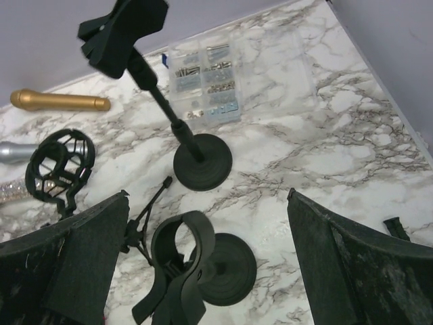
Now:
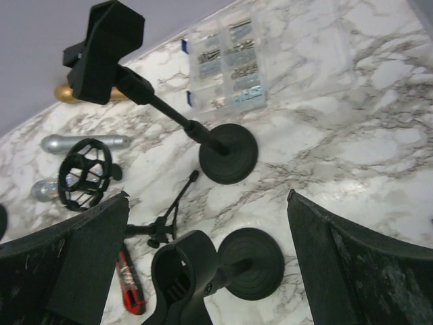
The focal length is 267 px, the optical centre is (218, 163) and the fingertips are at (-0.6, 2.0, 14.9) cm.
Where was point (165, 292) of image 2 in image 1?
[164, 269]
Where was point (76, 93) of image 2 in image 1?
[93, 62]
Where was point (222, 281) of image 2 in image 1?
[208, 272]
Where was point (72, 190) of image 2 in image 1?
[46, 179]
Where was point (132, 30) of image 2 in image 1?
[156, 13]
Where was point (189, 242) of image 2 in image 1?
[191, 217]
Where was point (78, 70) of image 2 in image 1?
[99, 40]
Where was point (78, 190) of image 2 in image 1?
[52, 180]
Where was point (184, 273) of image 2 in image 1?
[178, 256]
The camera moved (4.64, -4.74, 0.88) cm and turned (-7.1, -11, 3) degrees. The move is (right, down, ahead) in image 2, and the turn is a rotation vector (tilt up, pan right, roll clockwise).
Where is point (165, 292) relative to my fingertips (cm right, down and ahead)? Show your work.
Same point in image 1: (164, 269)
Lens distortion: small
Without the rotation = (164, 269) rotated by (7.1, 11, -3) degrees = (222, 232)
Parallax in y = 232 − 292 = -60 px
Pixels from centre = 232 − 163 = 69 px
Depth = (focal length × move down − pixels from centre × move ahead) / parallax = (267 × (-4.74) − 69 × 0.88) / (-60) = (-1265.58 − 60.72) / (-60) = -1326.3 / (-60) = 22.1 cm
Right of the camera = (x − centre x) × depth / focal length = (165 − 218) × 22.1 / 267 = -4.4 cm
Down from the camera = (y − centre y) × depth / focal length = (292 − 163) × 22.1 / 267 = 10.7 cm
From the fingertips = (right, down, depth) − fingertips = (-4.4, 10.7, 22.1) − (-0.6, 2.0, 14.9) = (-3.8, 8.7, 7.2) cm
Between the fingers? no
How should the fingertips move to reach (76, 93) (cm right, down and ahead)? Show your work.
Same point in image 1: (93, 62)
Lens distortion: small
Without the rotation = (93, 62) rotated by (7.1, 11, -3) degrees = (141, 36)
Parallax in x = 141 − 76 = 65 px
Pixels from centre = 141 − 218 = -77 px
Depth = (focal length × move right − pixels from centre × move ahead) / parallax = (267 × 4.64 − (-77) × 0.88) / 65 = (1238.88 − (-67.76)) / 65 = 1306.64 / 65 = 20.1 cm
Right of the camera ≈ -10.8 cm
Down from the camera ≈ -5.4 cm
From the fingertips = (right, down, depth) − fingertips = (-10.8, -5.4, 20.1) − (-0.6, 2.0, 14.9) = (-10.2, -7.4, 5.2) cm
Between the fingers? no
